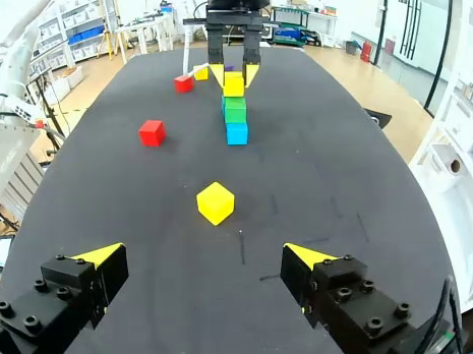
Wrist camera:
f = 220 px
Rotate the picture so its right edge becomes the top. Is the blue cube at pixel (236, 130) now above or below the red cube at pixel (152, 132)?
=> above
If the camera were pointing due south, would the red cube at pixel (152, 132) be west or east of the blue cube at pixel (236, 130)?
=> east
